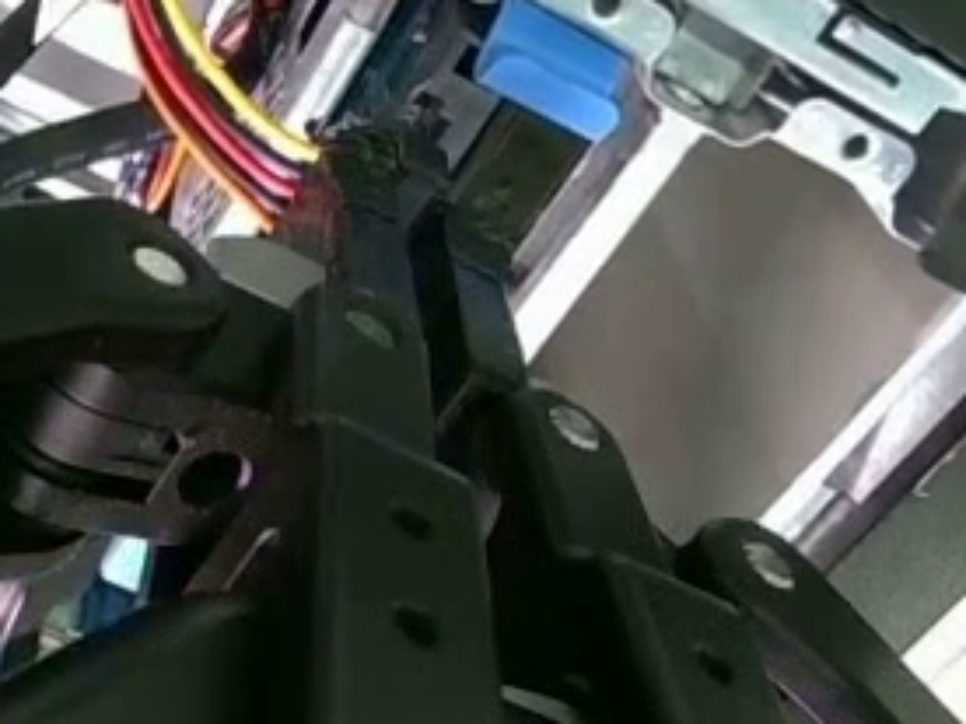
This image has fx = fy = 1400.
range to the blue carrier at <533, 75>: 15 centimeters
